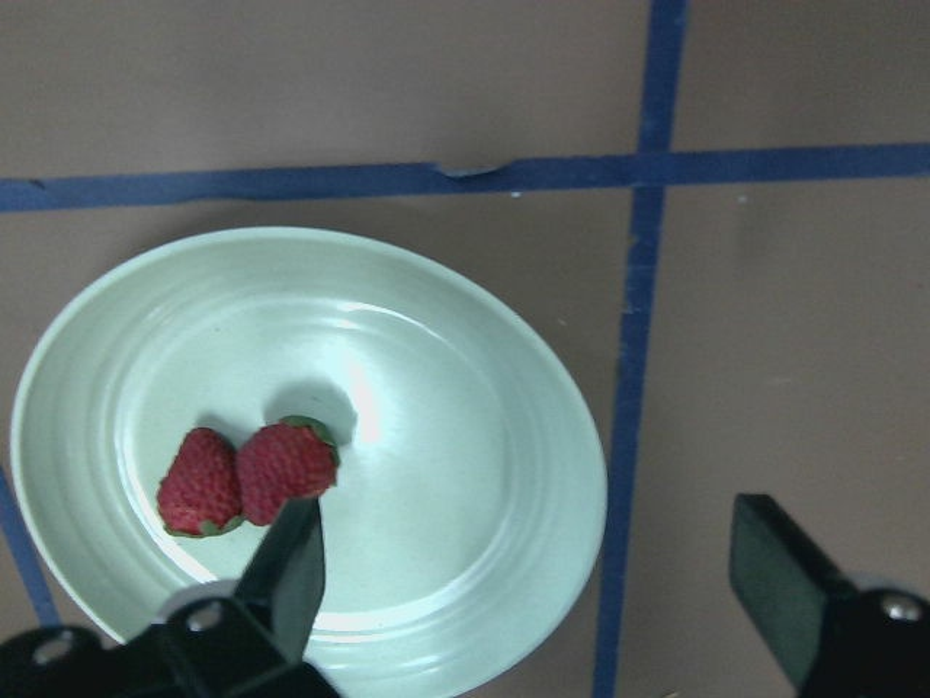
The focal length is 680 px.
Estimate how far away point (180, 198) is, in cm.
20.7
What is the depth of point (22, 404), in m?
0.21
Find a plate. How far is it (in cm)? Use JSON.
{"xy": [462, 512], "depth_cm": 24.8}
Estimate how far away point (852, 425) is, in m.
0.24
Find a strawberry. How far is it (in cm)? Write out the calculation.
Location: (198, 490)
Endpoints: (199, 428), (199, 535)
Size in pixels = 535 − 428 = 107 px
Real size ≈ 3.5 cm
Distance from the camera = focal length × real size / size in pixels = 680 × 3.5 / 107 = 22.2 cm
